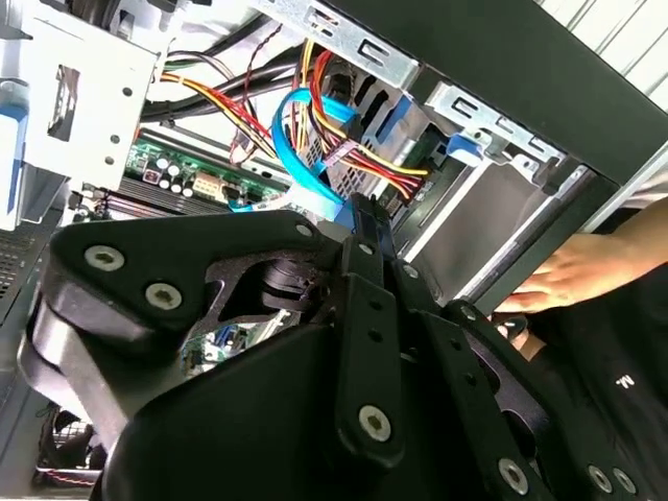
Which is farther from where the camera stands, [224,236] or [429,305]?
[429,305]

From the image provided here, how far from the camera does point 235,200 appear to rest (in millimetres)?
342

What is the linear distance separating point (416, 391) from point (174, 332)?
0.050 meters

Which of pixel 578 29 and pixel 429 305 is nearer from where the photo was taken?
pixel 429 305

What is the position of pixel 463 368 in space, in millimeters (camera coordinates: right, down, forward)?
(28, 25, 87)

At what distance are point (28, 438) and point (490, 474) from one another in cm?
39.9

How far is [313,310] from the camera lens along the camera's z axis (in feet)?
0.377

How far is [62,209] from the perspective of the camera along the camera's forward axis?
1.107 feet

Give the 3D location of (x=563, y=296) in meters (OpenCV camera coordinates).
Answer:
(0.261, 0.055, 0.463)

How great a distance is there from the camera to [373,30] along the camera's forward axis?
0.466ft

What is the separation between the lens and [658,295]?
2.070 feet

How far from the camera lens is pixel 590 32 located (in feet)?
1.105

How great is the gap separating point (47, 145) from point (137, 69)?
0.047m

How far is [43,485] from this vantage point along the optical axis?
31.5 centimetres

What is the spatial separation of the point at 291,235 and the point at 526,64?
4.78 inches

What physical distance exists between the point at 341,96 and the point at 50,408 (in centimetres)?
34.6

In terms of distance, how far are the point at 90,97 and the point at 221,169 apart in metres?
0.188

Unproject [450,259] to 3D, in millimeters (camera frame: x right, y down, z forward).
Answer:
(85, 8, 298)

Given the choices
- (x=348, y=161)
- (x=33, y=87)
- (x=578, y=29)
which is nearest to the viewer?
(x=33, y=87)

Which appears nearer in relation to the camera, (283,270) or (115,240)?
(115,240)

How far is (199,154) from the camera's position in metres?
0.328

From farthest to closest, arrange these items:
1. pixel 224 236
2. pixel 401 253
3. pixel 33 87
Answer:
pixel 401 253, pixel 33 87, pixel 224 236

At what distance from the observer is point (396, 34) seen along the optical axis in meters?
0.144
